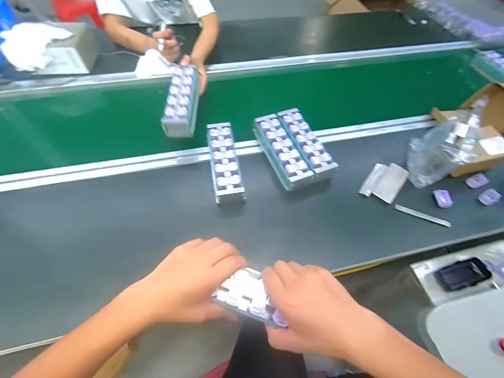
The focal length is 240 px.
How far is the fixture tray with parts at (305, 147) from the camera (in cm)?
55.6
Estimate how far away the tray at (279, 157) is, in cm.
54.2
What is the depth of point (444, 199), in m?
0.503
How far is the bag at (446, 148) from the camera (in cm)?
50.7
